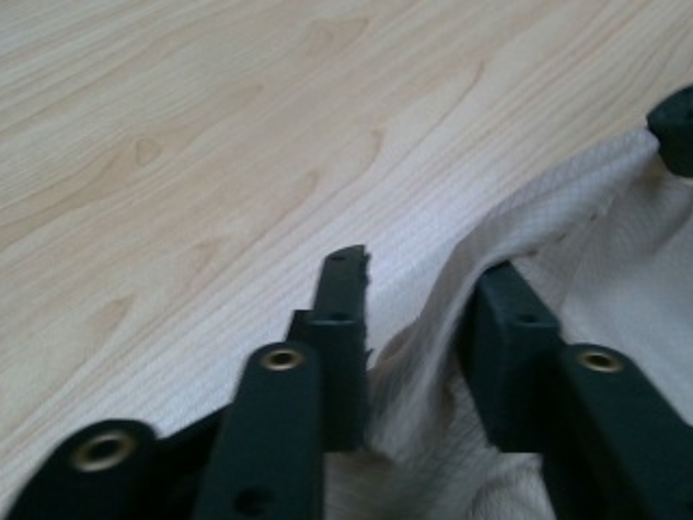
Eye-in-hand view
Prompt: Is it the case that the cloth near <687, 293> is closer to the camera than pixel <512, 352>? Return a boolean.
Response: false

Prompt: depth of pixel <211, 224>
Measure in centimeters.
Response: 18.1 cm

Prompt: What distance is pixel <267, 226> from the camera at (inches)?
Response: 7.0 in

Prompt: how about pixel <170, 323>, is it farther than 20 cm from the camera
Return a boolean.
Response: false

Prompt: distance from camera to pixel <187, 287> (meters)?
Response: 0.168 m

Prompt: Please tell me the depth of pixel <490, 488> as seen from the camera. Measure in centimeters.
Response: 10.9 cm

